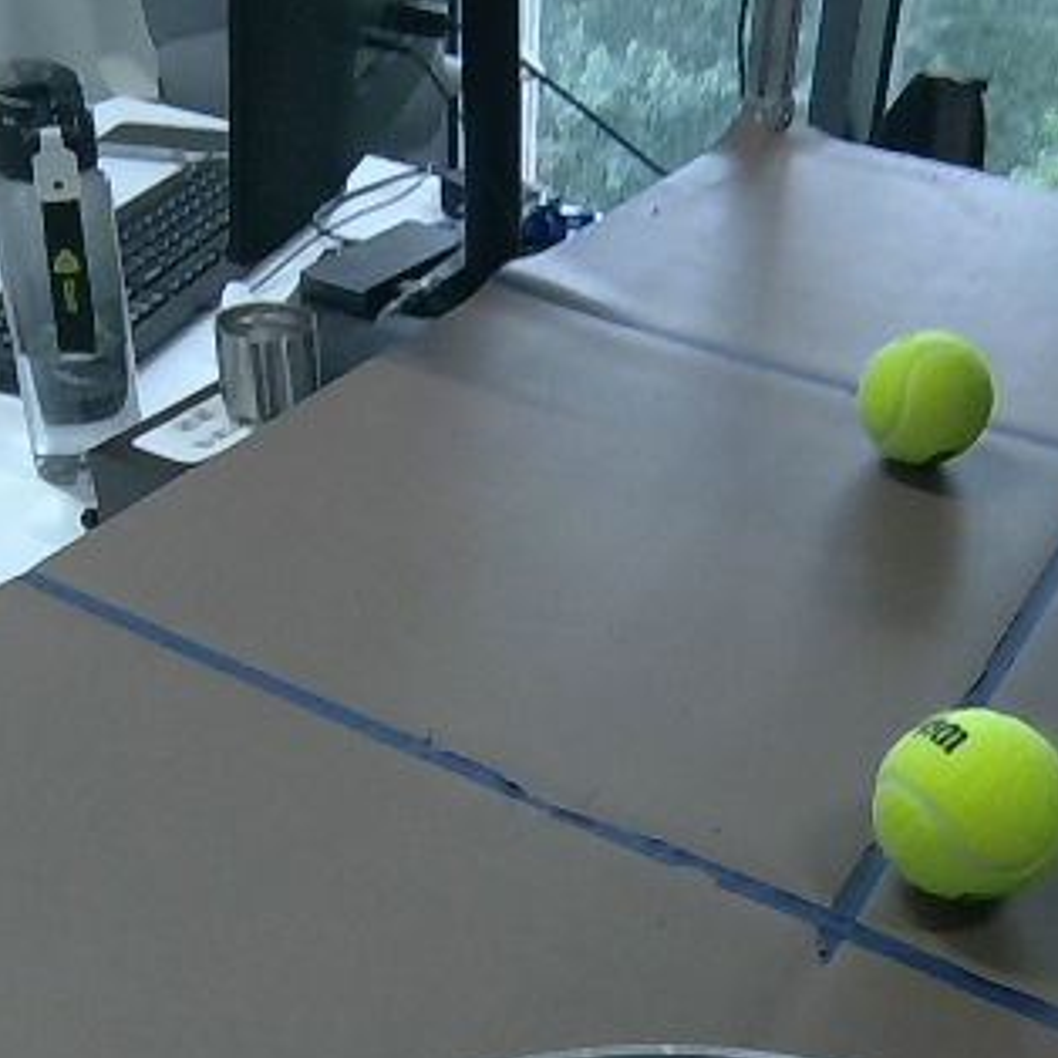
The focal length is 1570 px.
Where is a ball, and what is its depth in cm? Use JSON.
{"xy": [975, 796], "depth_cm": 52.9}
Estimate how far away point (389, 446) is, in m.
0.82
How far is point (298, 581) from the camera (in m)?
0.72
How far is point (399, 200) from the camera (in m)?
1.35
